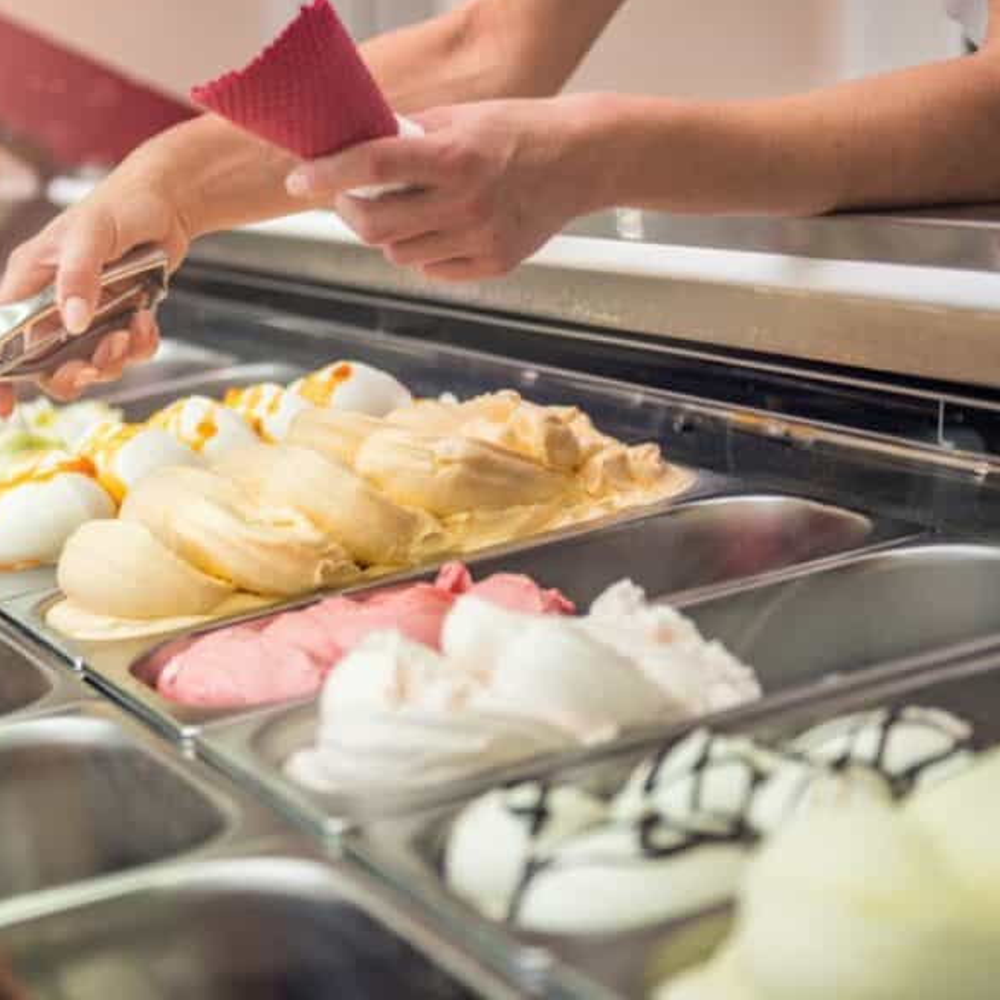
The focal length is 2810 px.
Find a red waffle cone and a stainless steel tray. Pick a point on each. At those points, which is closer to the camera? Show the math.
Red waffle cone: pixel (304, 90), depth: about 100.5 cm
Stainless steel tray: pixel (555, 557), depth: about 116.5 cm
Compare the depths: 100.5 < 116.5
Closer to the camera: red waffle cone
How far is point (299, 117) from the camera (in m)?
1.02
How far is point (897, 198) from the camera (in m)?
1.19
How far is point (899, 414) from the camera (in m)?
1.18
